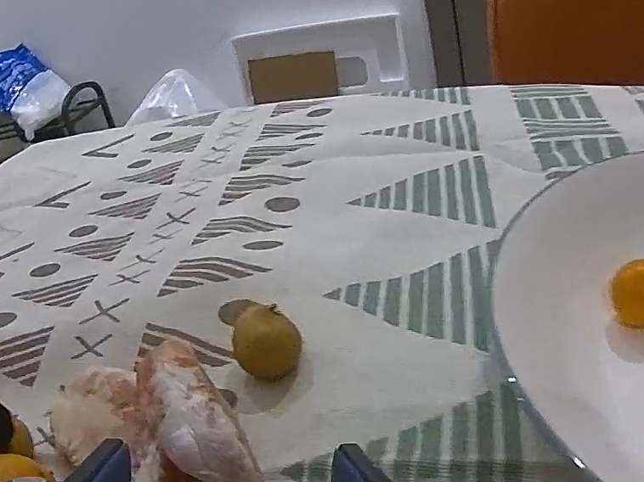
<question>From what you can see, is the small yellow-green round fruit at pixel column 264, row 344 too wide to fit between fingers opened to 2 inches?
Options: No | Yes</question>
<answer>No</answer>
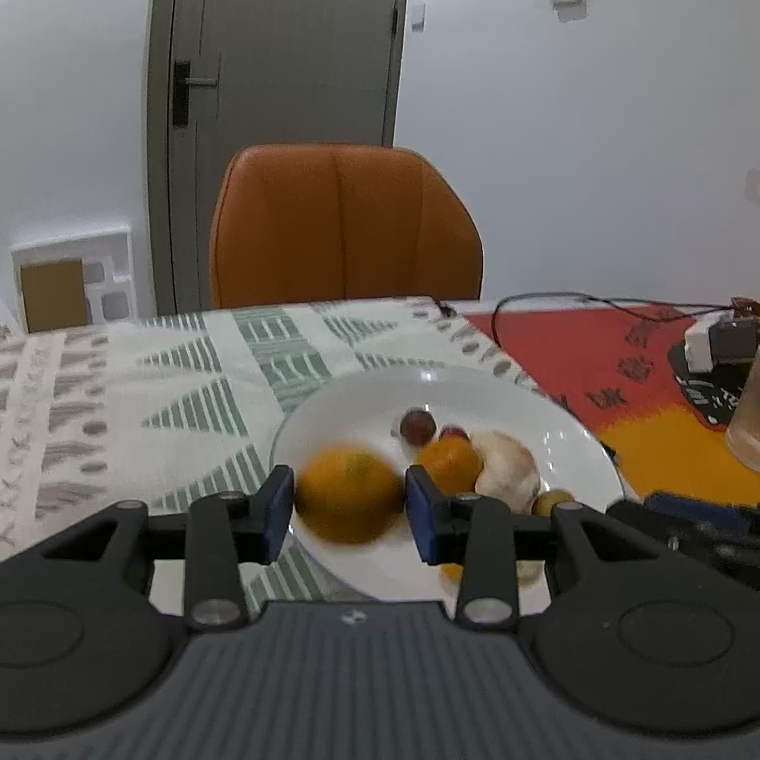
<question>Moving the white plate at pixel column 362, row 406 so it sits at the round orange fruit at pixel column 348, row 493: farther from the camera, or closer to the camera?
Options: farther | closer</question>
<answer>closer</answer>
